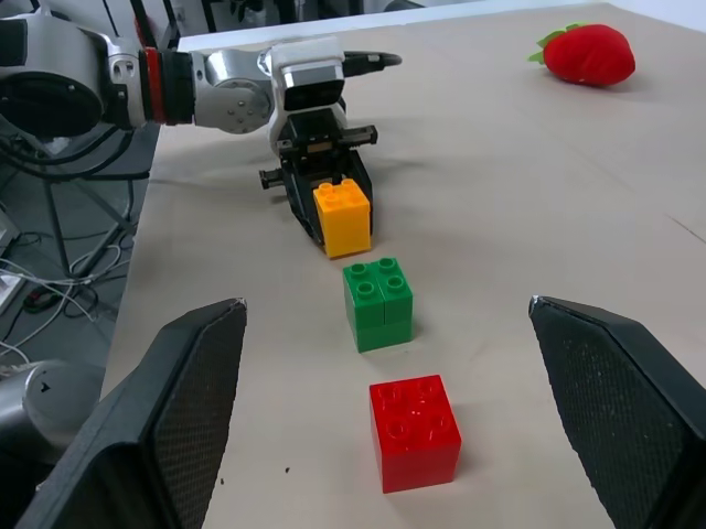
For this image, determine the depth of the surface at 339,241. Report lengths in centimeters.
28
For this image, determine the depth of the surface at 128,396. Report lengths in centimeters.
6
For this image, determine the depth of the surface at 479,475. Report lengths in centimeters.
18
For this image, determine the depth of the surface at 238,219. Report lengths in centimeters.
34
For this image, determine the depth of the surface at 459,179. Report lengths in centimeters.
36
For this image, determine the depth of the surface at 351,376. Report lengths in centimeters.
23
